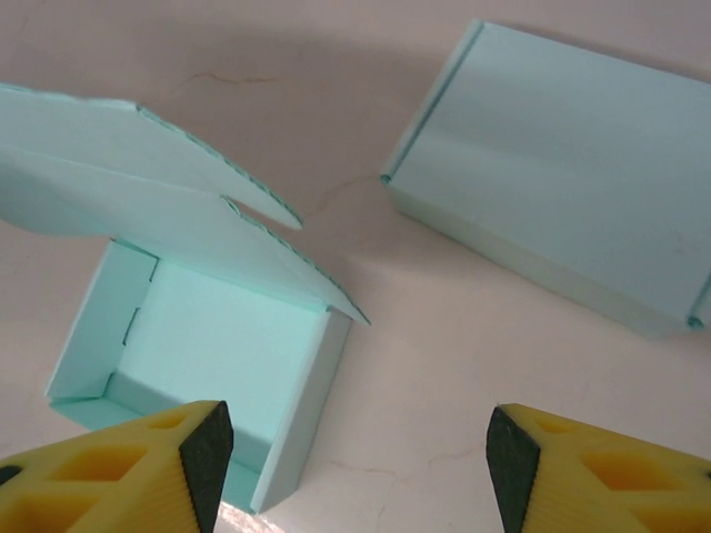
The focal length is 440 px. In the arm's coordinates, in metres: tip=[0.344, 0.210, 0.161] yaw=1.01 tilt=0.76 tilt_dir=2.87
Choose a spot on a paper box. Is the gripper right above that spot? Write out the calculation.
Paper box: pixel (557, 156)
Going straight down, the gripper lands at: (429, 398)
Error right in the picture ≈ 0.067 m
Error up in the picture ≈ 0.110 m
Picture right, in the arm's axes = (cos(yaw), sin(yaw)) = (cos(1.01), sin(1.01)) = (0.532, 0.847)
Picture up, in the arm's axes = (-sin(yaw), cos(yaw)) = (-0.847, 0.532)
Move = error right × picture right + error up × picture up = 0.067 × (0.532, 0.847) + 0.110 × (-0.847, 0.532) = (-0.058, 0.115) m
New position = tip + move = (0.344, 0.210) + (-0.058, 0.115) = (0.286, 0.325) m
Distance to move = √((-0.058)² + 0.115²) = 0.129 m
Lined up (within 0.02 m)? 0.129 ≥ 0.02, so no
